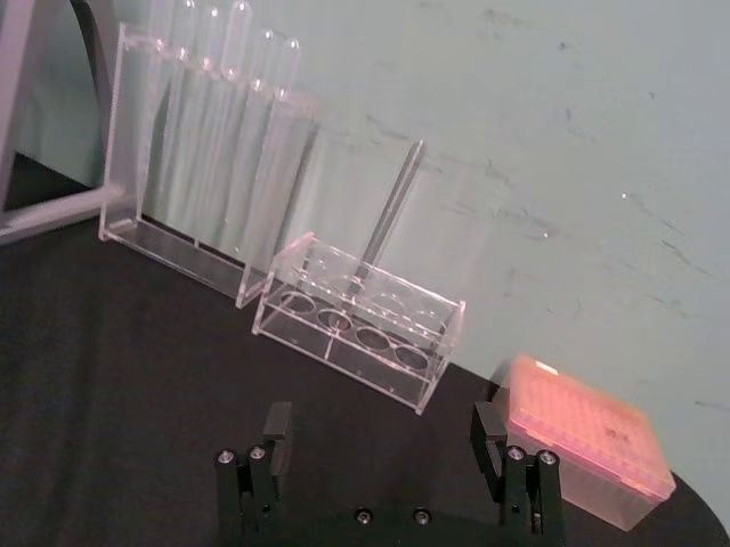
Estimate the distance between the camera and the low tube rack seen at [359, 331]. (in centimeters)
Answer: 41.8
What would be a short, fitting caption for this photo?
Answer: Robot gripper facing lab racks
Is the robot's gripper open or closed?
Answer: Open
Need depth of the spot at pixel [423, 383] from the camera. (in centimeters)
Answer: 38.1
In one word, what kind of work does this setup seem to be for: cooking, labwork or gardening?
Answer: Labwork
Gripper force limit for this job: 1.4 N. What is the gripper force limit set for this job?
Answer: The gripper force limit is 1.4 N.
